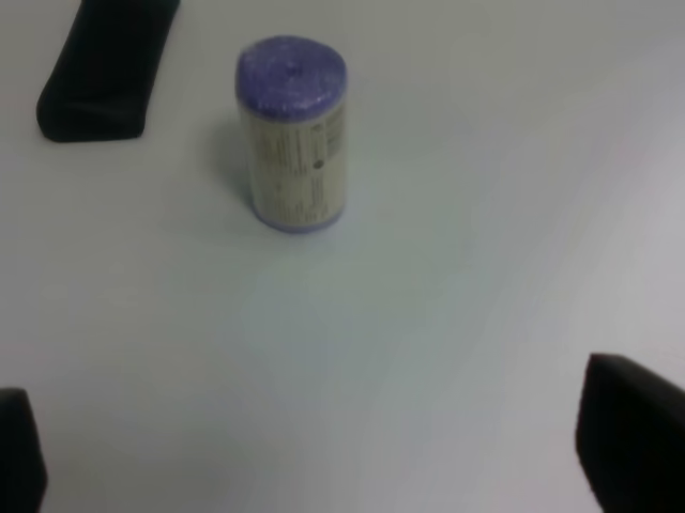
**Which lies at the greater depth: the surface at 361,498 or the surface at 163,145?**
Probably the surface at 163,145.

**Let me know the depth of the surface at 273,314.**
Close to 39.7 centimeters.

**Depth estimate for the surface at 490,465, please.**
That's 34.6 centimeters.

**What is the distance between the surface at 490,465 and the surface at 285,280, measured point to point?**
Best guess: 16.2 centimeters.

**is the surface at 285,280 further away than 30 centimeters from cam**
Yes.

